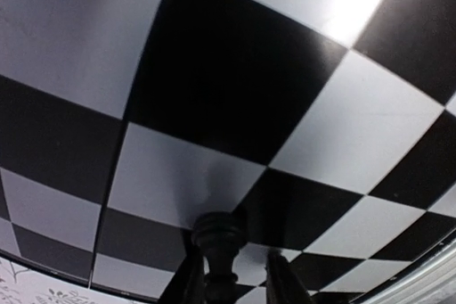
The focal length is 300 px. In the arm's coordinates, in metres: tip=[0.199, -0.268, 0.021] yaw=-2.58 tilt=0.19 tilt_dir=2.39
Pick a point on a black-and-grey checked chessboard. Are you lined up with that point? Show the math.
Black-and-grey checked chessboard: at (303, 68)
Spot straight below the gripper: (235, 263)
Error right in the image ≈ 0.013 m
Error up in the image ≈ 0.072 m
Image right, in the arm's axes = (cos(yaw), sin(yaw)) = (cos(-2.58), sin(-2.58)) = (-0.846, -0.533)
Image up, in the arm's axes = (-sin(yaw), cos(yaw)) = (0.533, -0.846)
Move = error right × image right + error up × image up = 0.013 × (-0.846, -0.533) + 0.072 × (0.533, -0.846) = (0.027, -0.068) m
Goal = tip + move = (0.199, -0.268) + (0.027, -0.068) = (0.226, -0.336) m
Distance to move = √(0.027² + (-0.068)²) = 0.073 m
Lined up (within 0.02 m)? 0.073 ≥ 0.02, so no
